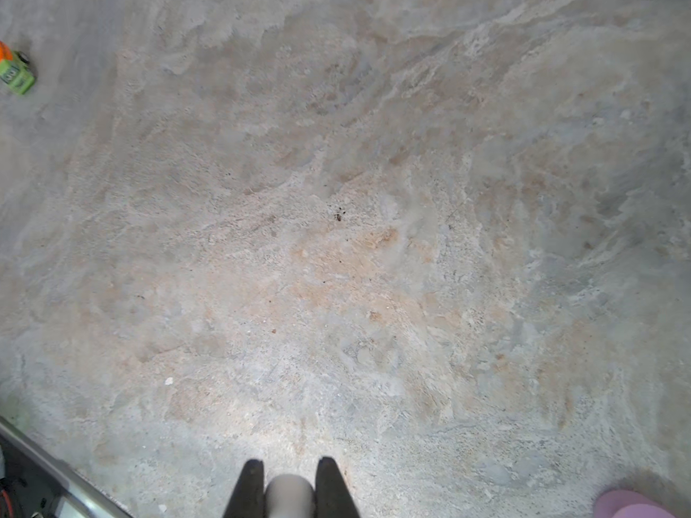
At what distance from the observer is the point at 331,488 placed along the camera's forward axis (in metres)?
0.079

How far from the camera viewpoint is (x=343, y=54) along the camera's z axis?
329mm

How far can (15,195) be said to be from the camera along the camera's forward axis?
36.9 cm

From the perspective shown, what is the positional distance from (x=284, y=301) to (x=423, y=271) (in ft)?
0.388

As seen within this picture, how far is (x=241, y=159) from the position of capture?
33.2 centimetres

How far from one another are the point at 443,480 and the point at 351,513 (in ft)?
0.801

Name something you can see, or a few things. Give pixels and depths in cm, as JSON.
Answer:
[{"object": "loose earbud", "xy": [288, 511], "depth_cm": 7.4}]

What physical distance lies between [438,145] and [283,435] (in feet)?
0.853

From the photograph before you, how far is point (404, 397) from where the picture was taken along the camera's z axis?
11.40 inches

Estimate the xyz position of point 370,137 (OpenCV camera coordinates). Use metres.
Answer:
(0.018, -0.096, 0.317)

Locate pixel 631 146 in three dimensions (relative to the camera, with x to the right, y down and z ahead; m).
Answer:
(0.192, -0.072, 0.291)

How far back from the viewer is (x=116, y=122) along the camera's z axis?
0.358 m

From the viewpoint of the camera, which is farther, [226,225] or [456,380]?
[226,225]

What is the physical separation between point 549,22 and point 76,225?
0.467 m

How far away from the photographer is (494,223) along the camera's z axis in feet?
0.971

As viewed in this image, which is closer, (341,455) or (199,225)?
(341,455)

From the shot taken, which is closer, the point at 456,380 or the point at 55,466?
the point at 456,380

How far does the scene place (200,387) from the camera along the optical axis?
1.025ft
